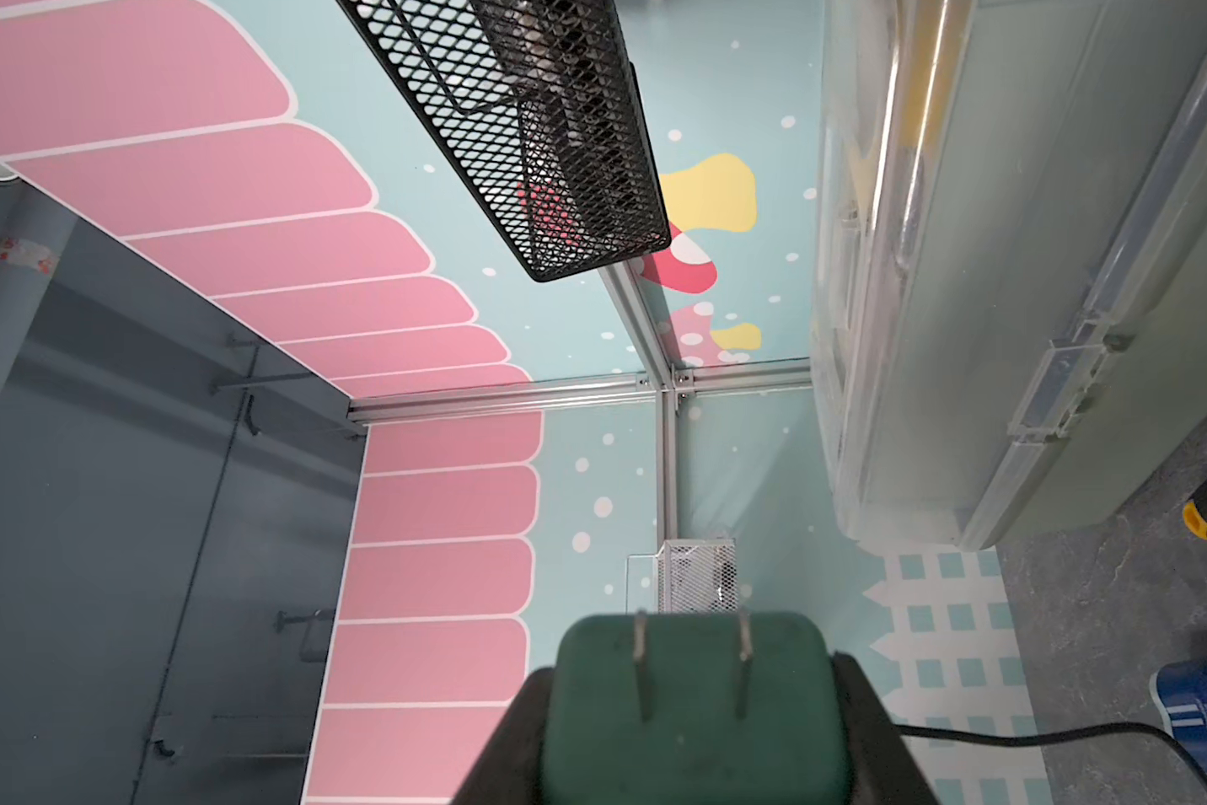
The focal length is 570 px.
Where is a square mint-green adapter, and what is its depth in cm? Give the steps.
Location: (696, 775)
Endpoints: (542, 764), (846, 757)
Size in the image = sqrt((846 - 542)^2 + (764 - 757)^2) = 304 px
Real size ≈ 3.9 cm
Depth = focal length * real size / size in the image = 570 * 3.9 / 304 = 7.3 cm
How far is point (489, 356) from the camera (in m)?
0.836
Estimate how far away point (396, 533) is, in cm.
88.7
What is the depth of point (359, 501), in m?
0.917
